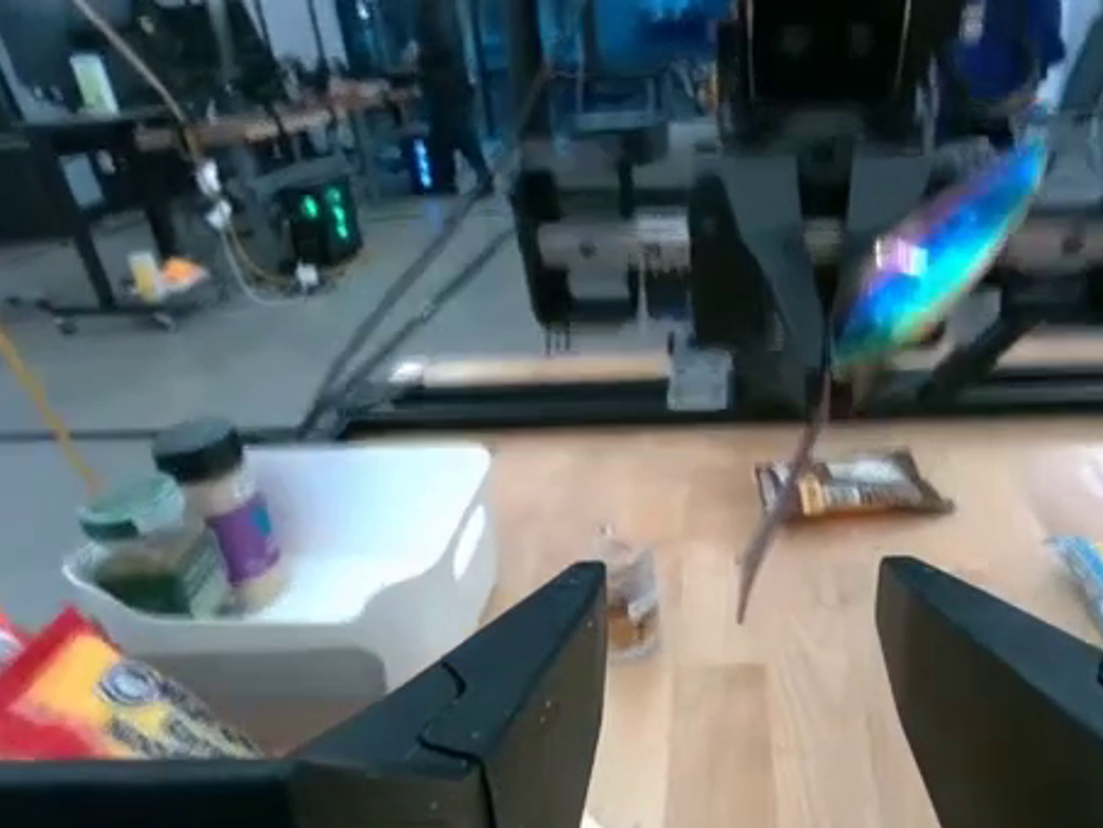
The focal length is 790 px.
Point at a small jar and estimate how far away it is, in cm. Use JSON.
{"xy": [200, 454], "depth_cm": 42.8}
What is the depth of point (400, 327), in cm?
355.3
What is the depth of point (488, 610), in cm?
47.0
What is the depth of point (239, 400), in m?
2.89
